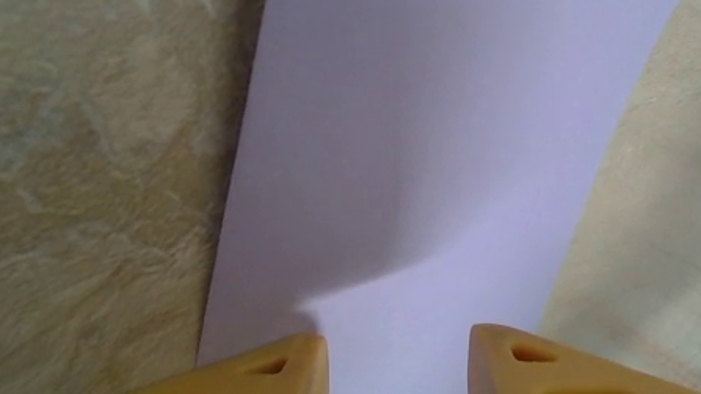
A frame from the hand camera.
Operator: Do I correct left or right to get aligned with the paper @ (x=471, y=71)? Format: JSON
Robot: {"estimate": "right"}
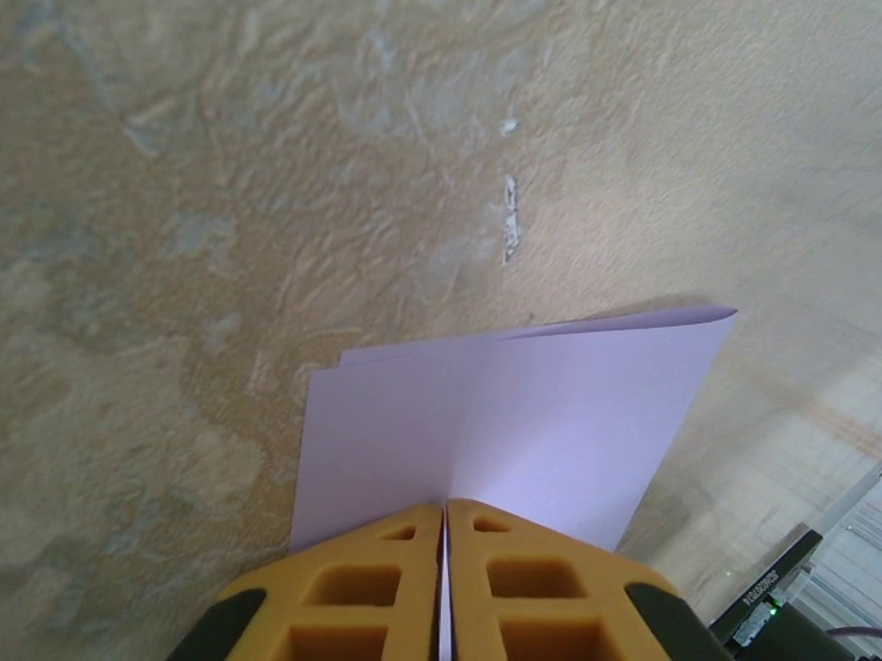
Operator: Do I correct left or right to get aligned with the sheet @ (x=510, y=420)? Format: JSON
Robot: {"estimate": "right"}
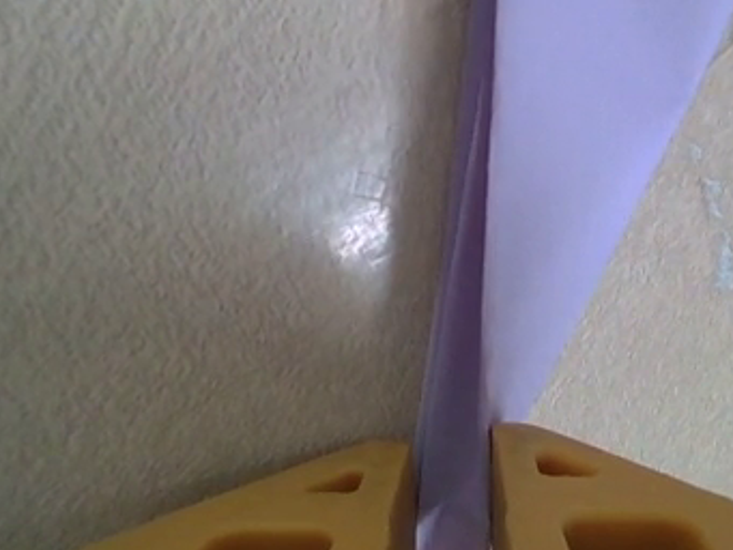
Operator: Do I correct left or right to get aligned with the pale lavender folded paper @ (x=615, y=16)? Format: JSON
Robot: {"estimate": "right"}
